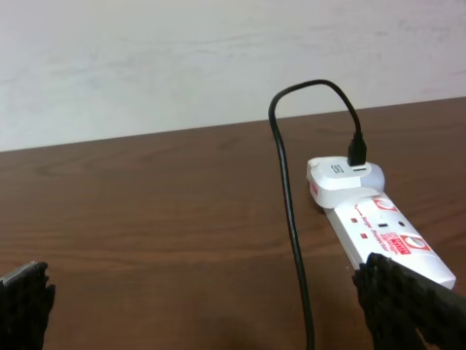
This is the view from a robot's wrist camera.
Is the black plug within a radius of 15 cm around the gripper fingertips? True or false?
False.
